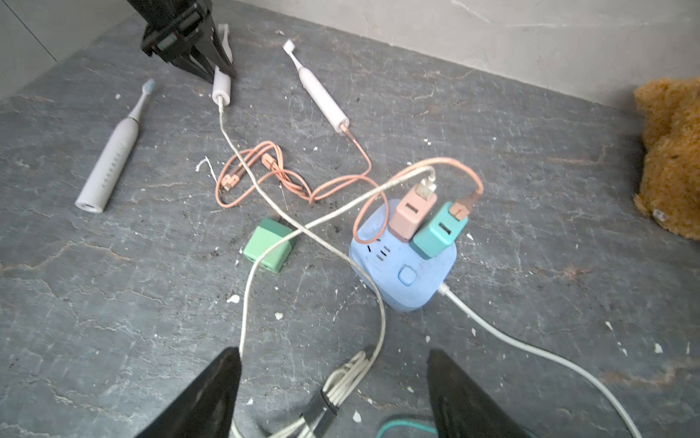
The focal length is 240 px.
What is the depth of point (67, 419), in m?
0.211
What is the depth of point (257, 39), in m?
0.471
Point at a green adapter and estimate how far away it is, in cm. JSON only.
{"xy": [271, 230], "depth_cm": 26.9}
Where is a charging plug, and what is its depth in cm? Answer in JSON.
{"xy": [414, 207], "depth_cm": 23.0}
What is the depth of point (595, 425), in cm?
22.6
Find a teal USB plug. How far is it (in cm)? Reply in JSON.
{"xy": [438, 233], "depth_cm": 21.6}
